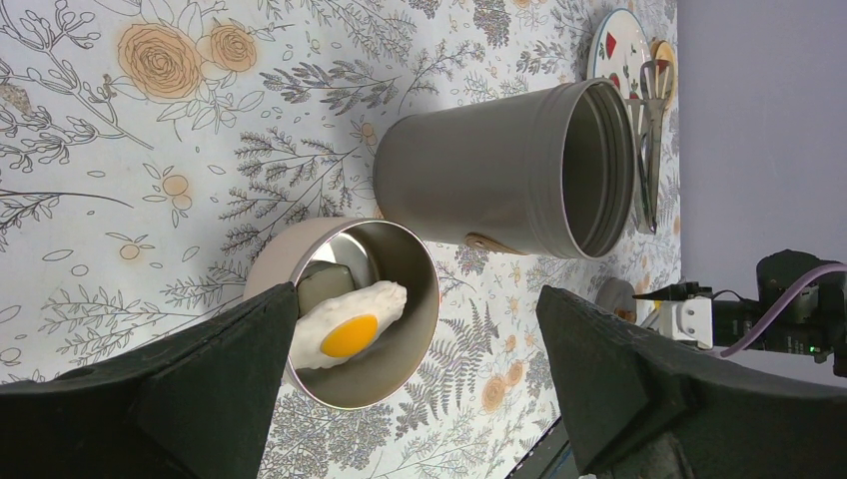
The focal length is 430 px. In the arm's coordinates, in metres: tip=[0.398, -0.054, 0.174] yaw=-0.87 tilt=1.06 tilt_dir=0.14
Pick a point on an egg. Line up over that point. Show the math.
Egg: pixel (345, 323)
Where the gripper would land: (265, 269)
Error right in the picture ≈ 0.042 m
Error up in the picture ≈ -0.034 m
Picture right, in the arm's axes = (cos(yaw), sin(yaw)) = (cos(-0.87), sin(-0.87)) = (0.645, -0.764)
Picture up, in the arm's axes = (-sin(yaw), cos(yaw)) = (0.764, 0.645)
Move = error right · picture right + error up · picture up = 0.042 · (0.645, -0.764) + (-0.034) · (0.764, 0.645) = (0.001, -0.054) m
New position = tip + move = (0.398, -0.054) + (0.001, -0.054) = (0.399, -0.108) m
Distance to move = √(0.001² + (-0.054)²) = 0.054 m
Lined up before the move (within 0.02 m)? 0.054 ≥ 0.02, so no
